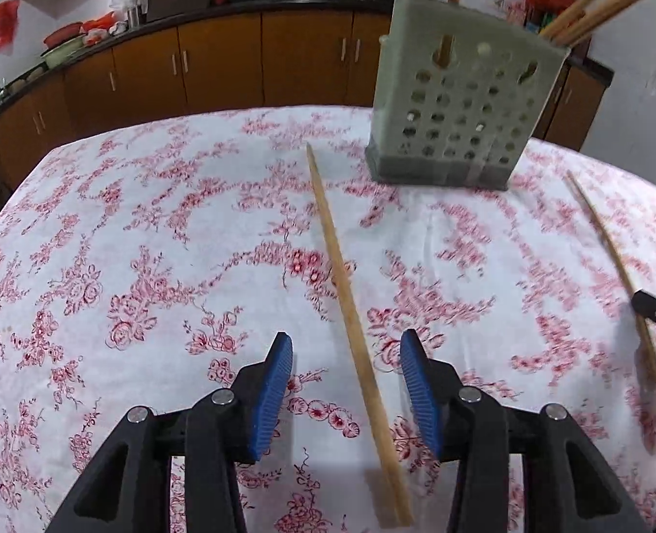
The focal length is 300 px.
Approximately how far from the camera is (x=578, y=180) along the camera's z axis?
0.276m

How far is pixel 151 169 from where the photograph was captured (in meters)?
0.234

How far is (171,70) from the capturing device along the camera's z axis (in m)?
1.022

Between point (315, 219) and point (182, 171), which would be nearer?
point (315, 219)

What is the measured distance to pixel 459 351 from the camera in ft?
0.451

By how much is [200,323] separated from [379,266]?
104mm

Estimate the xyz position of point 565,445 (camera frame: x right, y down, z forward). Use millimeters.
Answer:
(60, 47, 48)

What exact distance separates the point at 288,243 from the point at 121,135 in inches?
11.85

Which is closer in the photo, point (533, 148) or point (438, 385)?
point (438, 385)

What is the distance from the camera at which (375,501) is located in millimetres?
94

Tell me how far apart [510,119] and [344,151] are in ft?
0.479

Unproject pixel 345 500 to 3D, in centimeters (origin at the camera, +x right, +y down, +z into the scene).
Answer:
(0.5, 9.5, 9.4)

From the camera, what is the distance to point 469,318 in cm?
15.0

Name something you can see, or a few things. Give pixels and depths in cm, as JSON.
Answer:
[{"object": "holder", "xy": [459, 108], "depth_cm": 17.4}]

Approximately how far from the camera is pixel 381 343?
0.141m

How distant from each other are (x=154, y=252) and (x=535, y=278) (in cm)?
25.6

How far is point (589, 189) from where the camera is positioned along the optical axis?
26.6cm

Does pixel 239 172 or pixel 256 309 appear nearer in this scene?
pixel 256 309
